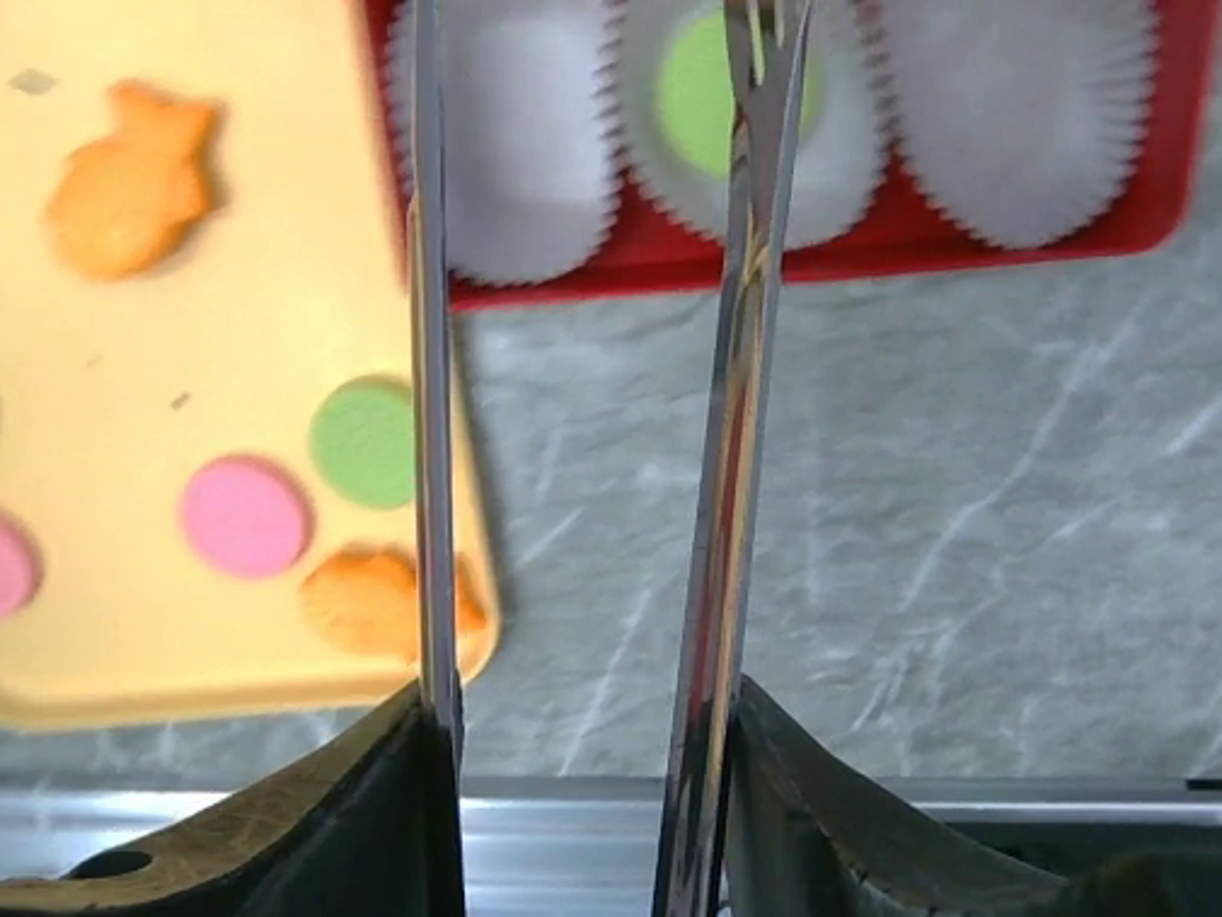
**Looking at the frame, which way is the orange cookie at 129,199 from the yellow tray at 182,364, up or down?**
up

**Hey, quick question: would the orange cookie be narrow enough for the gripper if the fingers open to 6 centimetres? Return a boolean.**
true

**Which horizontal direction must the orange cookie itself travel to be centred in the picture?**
right

